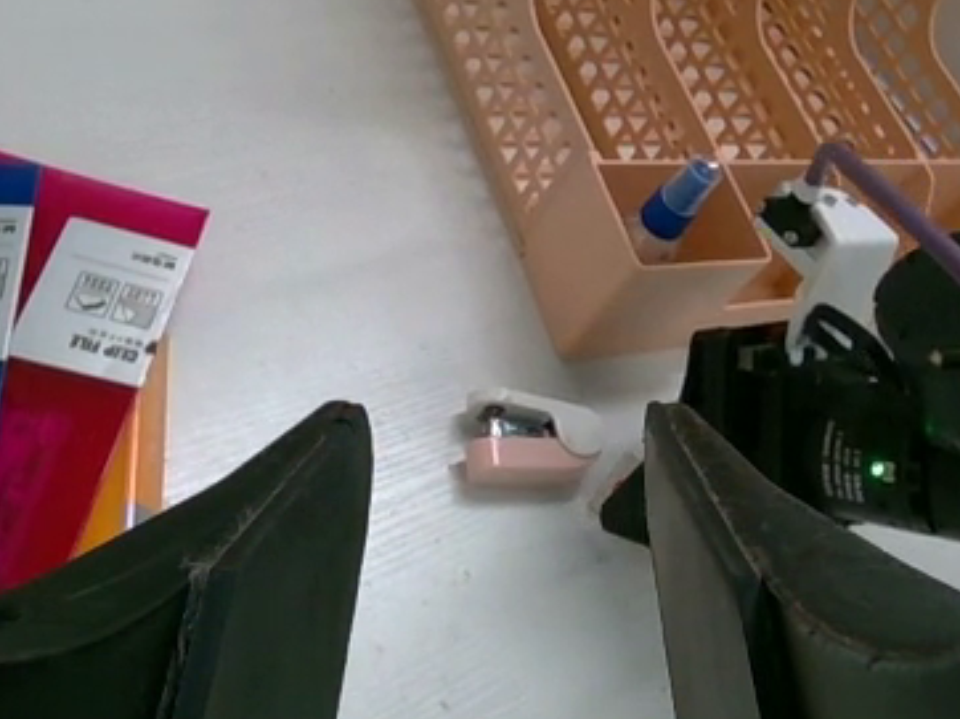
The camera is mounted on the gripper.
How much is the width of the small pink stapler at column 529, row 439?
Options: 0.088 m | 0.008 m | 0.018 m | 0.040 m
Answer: 0.040 m
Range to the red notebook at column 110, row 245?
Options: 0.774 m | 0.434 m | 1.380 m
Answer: 0.434 m
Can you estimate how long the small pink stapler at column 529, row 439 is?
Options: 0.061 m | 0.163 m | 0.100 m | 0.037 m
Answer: 0.061 m
